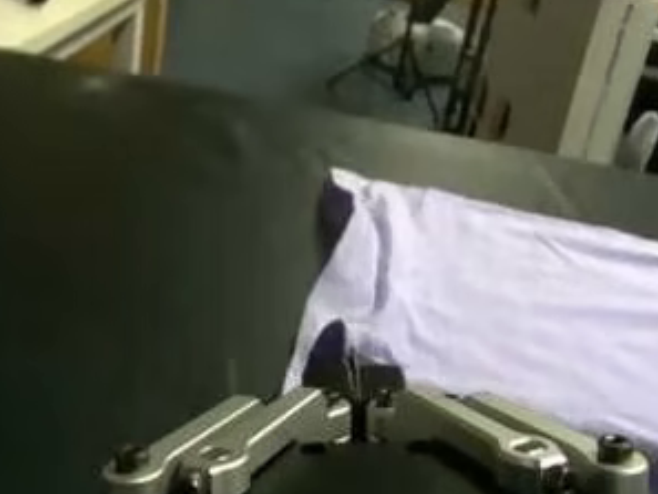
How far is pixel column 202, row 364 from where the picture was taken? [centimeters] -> 33.5cm
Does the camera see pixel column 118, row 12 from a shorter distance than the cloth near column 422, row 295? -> no
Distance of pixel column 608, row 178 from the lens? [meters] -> 0.640m
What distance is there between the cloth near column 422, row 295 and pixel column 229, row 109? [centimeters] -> 29.4cm
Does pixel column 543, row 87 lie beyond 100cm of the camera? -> yes
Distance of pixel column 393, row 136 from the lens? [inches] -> 24.9in
